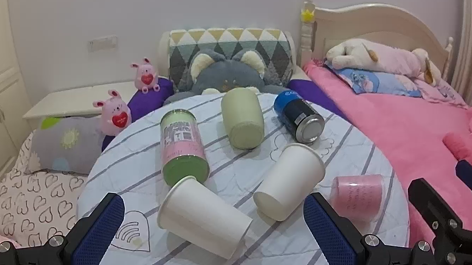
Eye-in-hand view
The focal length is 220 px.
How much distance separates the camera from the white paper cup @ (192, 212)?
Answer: 20.4 centimeters
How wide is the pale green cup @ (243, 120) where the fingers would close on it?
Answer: 6.9 centimeters
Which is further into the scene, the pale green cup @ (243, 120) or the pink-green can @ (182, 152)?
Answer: the pale green cup
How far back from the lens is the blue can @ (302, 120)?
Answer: 35.4 centimeters
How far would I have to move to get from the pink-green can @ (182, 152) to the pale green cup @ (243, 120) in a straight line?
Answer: 12.4 centimeters
